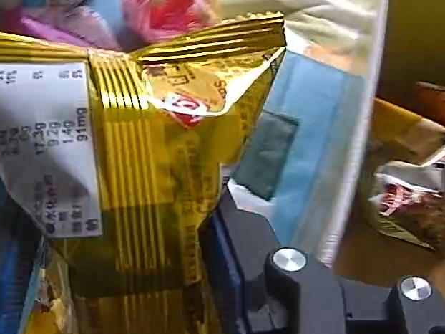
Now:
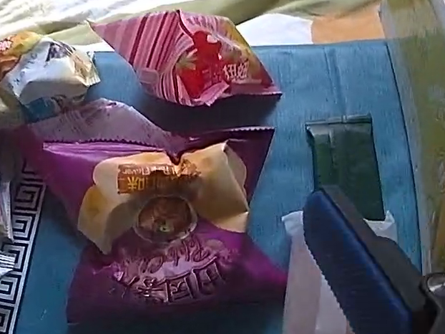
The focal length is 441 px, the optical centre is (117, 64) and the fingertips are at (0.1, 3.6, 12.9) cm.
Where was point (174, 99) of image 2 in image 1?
[140, 29]
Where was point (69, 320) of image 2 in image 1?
out of view
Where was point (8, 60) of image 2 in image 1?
out of view
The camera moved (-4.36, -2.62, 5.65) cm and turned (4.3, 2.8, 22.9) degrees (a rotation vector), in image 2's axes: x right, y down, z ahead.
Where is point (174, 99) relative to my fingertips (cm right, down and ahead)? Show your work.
Match in image 1: (140, 29)
Lens distortion: small
Without the rotation = (140, 29) rotated by (-4.3, -2.8, -22.9) degrees = (110, 59)
Disparity in x = 110 - 174 = -64 px
Pixels from centre = 110 - 117 = -7 px
Depth = (focal length * move right - pixels from centre * move ahead) / disparity = (441 * (-4.36) - (-7) * 5.65) / (-64) = (-1922.76 - (-39.55)) / (-64) = -1883.21 / (-64) = 29.4 cm
Right of the camera = (x - centre x) * depth / focal length = (174 - 117) * 29.4 / 441 = 3.8 cm
Down from the camera = (y - centre y) * depth / focal length = (99 - 64) * 29.4 / 441 = 2.3 cm
From the fingertips = (right, down, depth) - fingertips = (3.8, 2.3, 29.4) - (0.1, 3.6, 12.9) = (3.7, -1.3, 16.5) cm
Would the fingertips close on that exact spot? no
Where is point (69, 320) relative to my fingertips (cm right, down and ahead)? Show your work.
Match in image 1: out of view, so can't triangulate
Depth ~ 24.7 cm
Right of the camera ~ -3.1 cm
Down from the camera ~ 16.4 cm
From the fingertips = (right, down, depth) - fingertips = (-3.1, 16.4, 24.7) - (0.1, 3.6, 12.9) = (-3.2, 12.8, 11.8) cm
Would the fingertips close on that exact spot? no
